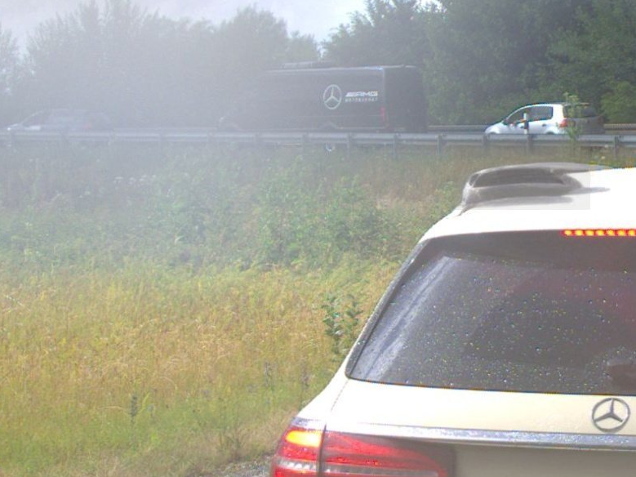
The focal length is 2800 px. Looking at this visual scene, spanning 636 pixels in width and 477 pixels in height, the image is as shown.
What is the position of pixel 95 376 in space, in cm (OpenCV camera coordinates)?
(-151, 94, 1902)

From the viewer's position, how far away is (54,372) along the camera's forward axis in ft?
63.0

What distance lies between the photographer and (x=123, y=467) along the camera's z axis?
44.8 ft

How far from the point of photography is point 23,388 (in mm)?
19210

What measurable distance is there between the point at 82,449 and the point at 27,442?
97 centimetres

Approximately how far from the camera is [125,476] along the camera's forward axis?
43.1 ft

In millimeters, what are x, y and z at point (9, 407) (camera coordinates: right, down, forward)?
(-1963, 1068, 17814)

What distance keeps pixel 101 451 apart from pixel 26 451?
0.47 metres

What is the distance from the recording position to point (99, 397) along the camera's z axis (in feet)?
59.5

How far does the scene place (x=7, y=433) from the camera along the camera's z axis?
1643cm

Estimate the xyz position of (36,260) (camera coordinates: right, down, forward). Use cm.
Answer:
(-314, 25, 3123)

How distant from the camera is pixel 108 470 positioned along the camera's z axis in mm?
13756

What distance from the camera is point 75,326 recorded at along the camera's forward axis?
2266 centimetres

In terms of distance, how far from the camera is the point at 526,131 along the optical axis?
75429 millimetres
